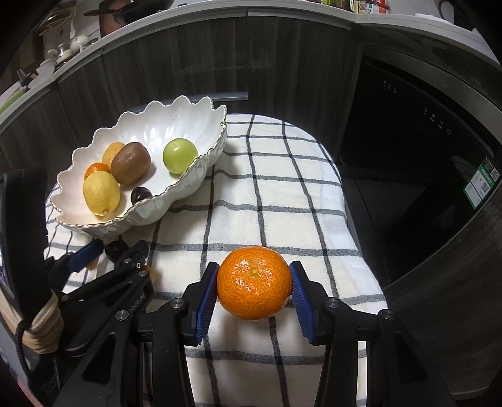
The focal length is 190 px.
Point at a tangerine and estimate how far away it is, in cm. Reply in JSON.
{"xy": [255, 281], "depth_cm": 9.5}
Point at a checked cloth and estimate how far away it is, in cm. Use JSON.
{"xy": [272, 190], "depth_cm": 23.9}
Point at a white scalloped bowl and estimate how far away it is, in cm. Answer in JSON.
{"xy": [201, 123], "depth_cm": 27.8}
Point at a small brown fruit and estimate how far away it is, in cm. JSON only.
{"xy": [131, 161], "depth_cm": 21.3}
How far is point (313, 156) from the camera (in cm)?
28.2
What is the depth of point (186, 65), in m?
0.51
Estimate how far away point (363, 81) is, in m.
0.47
